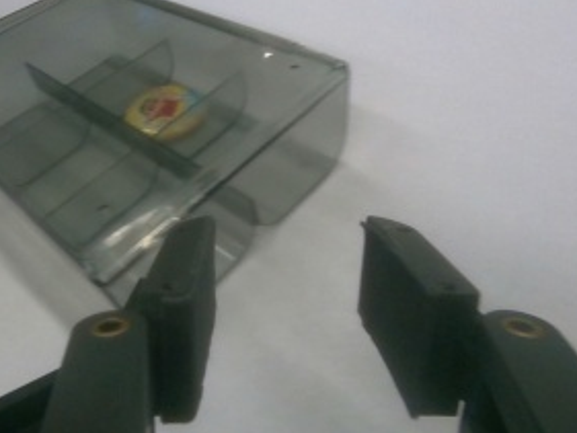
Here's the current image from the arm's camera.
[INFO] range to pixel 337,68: 18.0 centimetres
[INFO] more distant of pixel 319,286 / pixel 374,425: pixel 319,286
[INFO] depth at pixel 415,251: 8.5 centimetres
